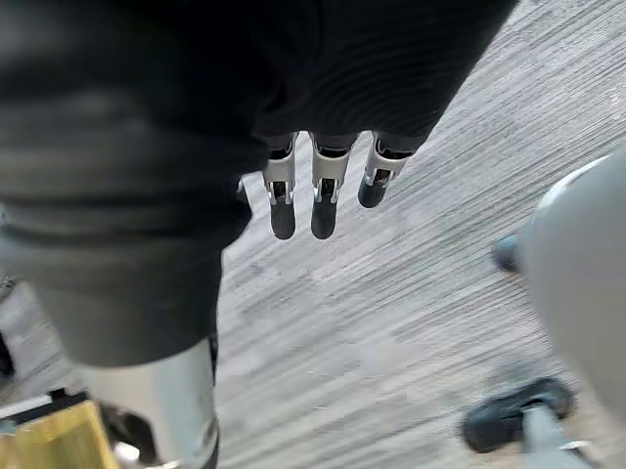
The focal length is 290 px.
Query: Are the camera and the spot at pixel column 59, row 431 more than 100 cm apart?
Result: no
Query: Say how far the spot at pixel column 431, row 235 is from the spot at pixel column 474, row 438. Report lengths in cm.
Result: around 32.8 cm
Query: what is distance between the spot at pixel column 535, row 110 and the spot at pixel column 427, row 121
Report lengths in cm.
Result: around 54.4 cm
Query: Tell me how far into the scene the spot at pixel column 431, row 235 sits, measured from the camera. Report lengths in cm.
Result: around 50.9 cm
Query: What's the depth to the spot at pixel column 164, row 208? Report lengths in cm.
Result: around 4.4 cm
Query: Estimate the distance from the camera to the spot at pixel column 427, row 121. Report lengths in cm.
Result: around 7.6 cm
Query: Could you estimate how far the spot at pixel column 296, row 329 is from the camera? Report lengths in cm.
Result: around 59.7 cm
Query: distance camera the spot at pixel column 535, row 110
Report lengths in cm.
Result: around 46.4 cm
